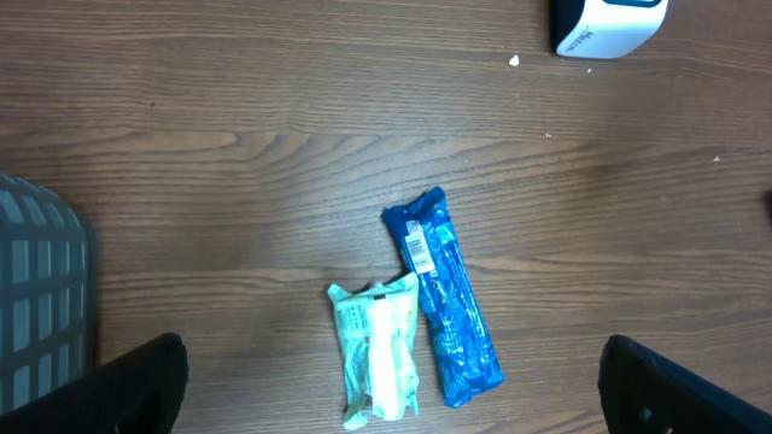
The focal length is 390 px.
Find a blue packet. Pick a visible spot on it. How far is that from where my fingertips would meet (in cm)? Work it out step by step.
Where the fingertips would meet: at (384, 356), depth ≈ 9.5 cm
Blue packet: at (419, 223), depth ≈ 35.1 cm
Ahead = object depth - fingertip depth = 35.1 - 9.5 = 25.6 cm
Right of the fingertips ≈ 2.9 cm
Down from the fingertips ≈ -2.9 cm
Distance = sqrt(ahead^2 + right^2 + down^2) = sqrt(25.6^2 + 2.9^2 + (-2.9)^2) = 25.9 cm
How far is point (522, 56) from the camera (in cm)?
40.9
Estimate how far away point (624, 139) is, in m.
0.428
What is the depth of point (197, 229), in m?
0.341
